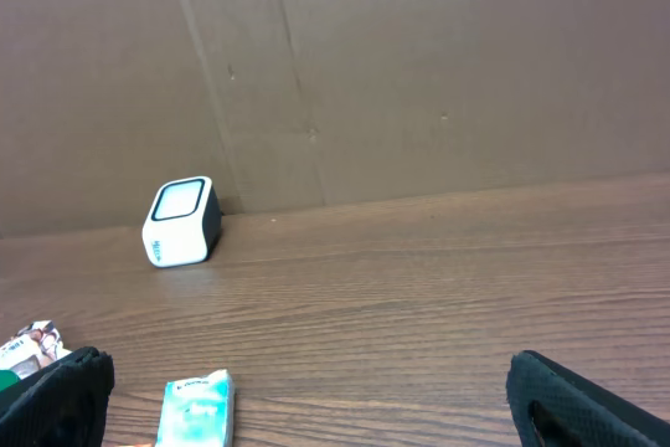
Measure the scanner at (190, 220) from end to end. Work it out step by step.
Actual size ≈ 11.5 cm
Opposite edges: (143, 228), (221, 215)
Size in the image = √((221 - 143)² + (228 - 215)²) = 79 px
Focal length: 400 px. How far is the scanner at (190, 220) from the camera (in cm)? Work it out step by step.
Depth = focal length × actual size / size in the image = 400 × 11.5 / 79 = 58.2 cm
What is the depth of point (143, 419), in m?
0.33
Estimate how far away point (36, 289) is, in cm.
59.2
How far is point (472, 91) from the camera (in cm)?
52.6
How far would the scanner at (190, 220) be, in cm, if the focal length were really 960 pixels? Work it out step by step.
Depth = focal length × actual size / size in the image = 960 × 11.5 / 79 = 139.7 cm
